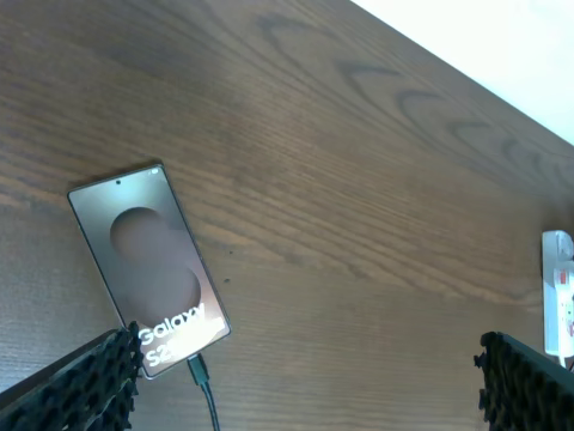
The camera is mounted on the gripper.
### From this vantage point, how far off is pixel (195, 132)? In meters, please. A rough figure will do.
0.38 m.

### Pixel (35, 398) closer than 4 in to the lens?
Yes.

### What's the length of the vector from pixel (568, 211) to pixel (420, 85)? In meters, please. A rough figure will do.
0.43 m.

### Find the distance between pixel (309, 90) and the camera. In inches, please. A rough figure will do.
18 in.

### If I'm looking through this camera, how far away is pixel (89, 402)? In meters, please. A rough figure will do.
0.08 m.

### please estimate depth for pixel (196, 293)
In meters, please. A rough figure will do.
0.35 m.

